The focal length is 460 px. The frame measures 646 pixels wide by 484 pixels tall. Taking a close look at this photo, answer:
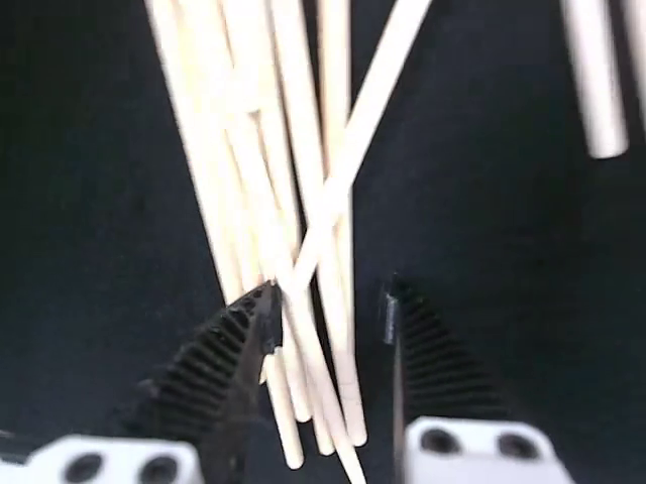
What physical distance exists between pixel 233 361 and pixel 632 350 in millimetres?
126

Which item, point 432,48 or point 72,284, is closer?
point 432,48

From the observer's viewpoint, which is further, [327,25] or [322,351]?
[322,351]

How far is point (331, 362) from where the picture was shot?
0.500ft

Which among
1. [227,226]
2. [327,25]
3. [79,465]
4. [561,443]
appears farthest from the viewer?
[561,443]

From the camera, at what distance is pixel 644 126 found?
4.46 inches

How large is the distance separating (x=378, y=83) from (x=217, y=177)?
4.8 centimetres

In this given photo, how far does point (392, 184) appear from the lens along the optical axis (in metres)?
0.121

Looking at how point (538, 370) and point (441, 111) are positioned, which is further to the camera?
point (538, 370)

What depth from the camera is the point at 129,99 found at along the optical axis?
0.112 metres

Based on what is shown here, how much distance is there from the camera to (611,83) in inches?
4.34

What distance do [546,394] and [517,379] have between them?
0.013 m

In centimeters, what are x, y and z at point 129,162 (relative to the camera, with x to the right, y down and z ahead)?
(-4.8, -1.9, 11.8)

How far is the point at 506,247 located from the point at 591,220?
2.3cm

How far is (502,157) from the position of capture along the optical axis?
0.386ft

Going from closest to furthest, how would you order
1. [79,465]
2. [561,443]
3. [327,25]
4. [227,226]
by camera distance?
1. [79,465]
2. [327,25]
3. [227,226]
4. [561,443]

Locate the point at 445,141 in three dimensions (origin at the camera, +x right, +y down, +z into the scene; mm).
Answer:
(33, -24, 116)

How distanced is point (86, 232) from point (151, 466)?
73mm

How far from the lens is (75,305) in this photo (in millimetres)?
134

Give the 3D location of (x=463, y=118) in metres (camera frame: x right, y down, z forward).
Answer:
(0.036, -0.029, 0.114)

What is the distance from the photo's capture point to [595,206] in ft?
0.405

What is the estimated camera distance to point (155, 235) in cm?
12.6

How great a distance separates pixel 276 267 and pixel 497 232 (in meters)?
0.062
